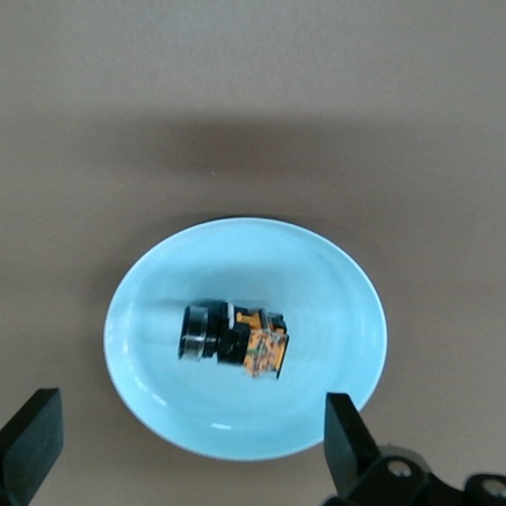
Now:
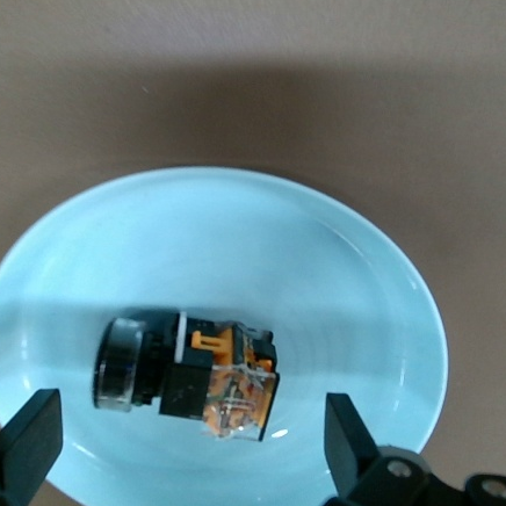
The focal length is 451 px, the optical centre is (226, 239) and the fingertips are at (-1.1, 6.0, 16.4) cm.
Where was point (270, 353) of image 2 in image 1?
[282, 325]
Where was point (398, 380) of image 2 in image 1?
[360, 335]
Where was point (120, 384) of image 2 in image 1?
[196, 345]
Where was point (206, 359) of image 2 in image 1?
[245, 328]
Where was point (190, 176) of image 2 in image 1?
[237, 222]
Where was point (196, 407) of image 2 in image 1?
[240, 356]
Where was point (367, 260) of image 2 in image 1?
[339, 270]
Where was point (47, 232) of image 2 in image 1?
[150, 256]
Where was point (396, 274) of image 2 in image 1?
[355, 278]
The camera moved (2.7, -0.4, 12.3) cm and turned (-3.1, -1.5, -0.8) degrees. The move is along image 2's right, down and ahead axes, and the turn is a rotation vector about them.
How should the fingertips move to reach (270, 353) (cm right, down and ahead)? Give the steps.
Match in image 1: (282, 325)
Lens distortion: small
With the camera's turn undone = (282, 325) rotated by (3.1, 1.5, 0.8) degrees = (292, 301)
Disparity in y = 301 - 353 = -52 px
Pixels from centre = 301 - 239 = 62 px
Depth = (focal length * move down - pixels from centre * move ahead) / disparity = (451 * (-0.4) - 62 * 12.3) / (-52) = (-180.4 - 762.6) / (-52) = -943 / (-52) = 18.1 cm
Right of the camera = (x - centre x) * depth / focal length = (270 - 226) * 18.1 / 451 = 1.8 cm
Down from the camera = (y - centre y) * depth / focal length = (353 - 239) * 18.1 / 451 = 4.6 cm
From the fingertips = (right, down, depth) - fingertips = (1.8, 4.6, 18.1) - (-1.1, 6.0, 16.4) = (2.9, -1.4, 1.7) cm
Would closing now pinch that exact spot? no
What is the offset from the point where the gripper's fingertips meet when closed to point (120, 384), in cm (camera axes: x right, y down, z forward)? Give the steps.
Match in image 1: (196, 345)
Lens distortion: small
With the camera's turn undone = (196, 345) rotated by (3.1, 1.5, 0.8) degrees = (207, 319)
Disparity in x = 207 - 120 = 87 px
Pixels from centre = 207 - 226 = -19 px
Depth = (focal length * move right - pixels from centre * move ahead) / disparity = (451 * 2.7 - (-19) * 12.3) / 87 = (1217.7 - (-233.7)) / 87 = 1451.4 / 87 = 16.7 cm
Right of the camera = (x - centre x) * depth / focal length = (120 - 226) * 16.7 / 451 = -3.9 cm
Down from the camera = (y - centre y) * depth / focal length = (384 - 239) * 16.7 / 451 = 5.4 cm
From the fingertips = (right, down, depth) - fingertips = (-3.9, 5.4, 16.7) - (-1.1, 6.0, 16.4) = (-2.8, -0.6, 0.3) cm
Would closing now pinch that exact spot? maybe
